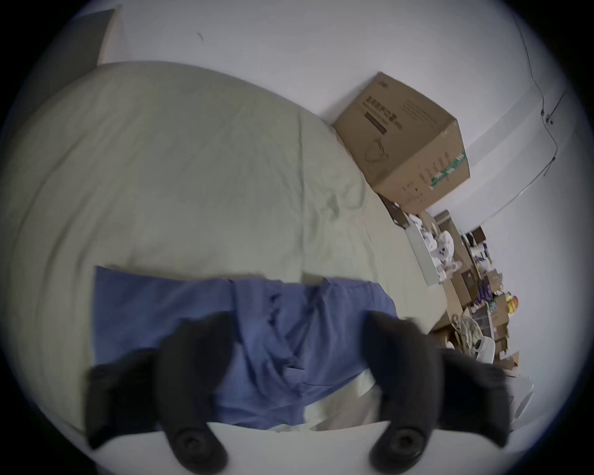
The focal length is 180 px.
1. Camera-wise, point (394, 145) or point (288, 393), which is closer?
Point (288, 393)
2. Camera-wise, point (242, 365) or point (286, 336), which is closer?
Point (242, 365)
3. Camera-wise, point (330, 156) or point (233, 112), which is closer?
Point (233, 112)
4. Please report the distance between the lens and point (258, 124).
Around 42.4 centimetres
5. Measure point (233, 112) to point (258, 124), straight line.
Around 8.3 centimetres
